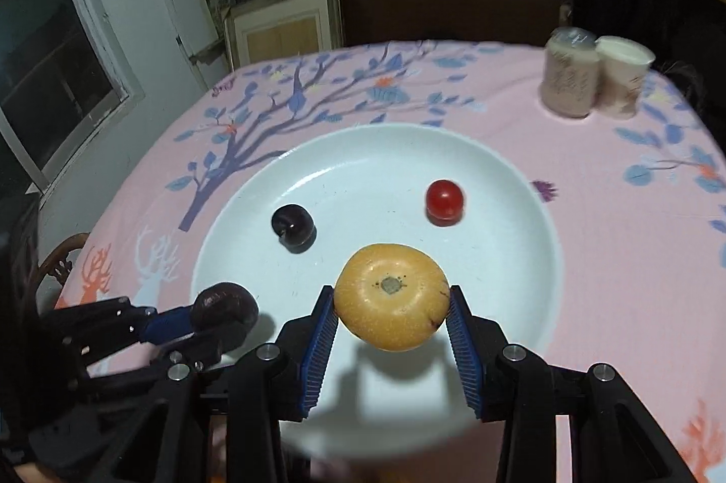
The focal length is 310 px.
Question: Compared with the dark plum, is the white plate at <502, 185> on the right or the left in the picture?
Answer: right

Question: In terms of width, is the yellow round fruit at <391, 303> smaller than 26 mm? Answer yes or no.
Answer: No

Question: Toward the yellow round fruit at <391, 303>: does the small red fruit at <444, 201> go closer to the camera or farther from the camera?
Answer: closer

Question: is the dark brown fruit at <224, 304> closer to the camera than the small red fruit at <444, 201> or farther? one word please
Answer: closer

Question: Determine whether the dark brown fruit at <224, 304> must move left or right to become horizontally centred in the image.
Answer: right

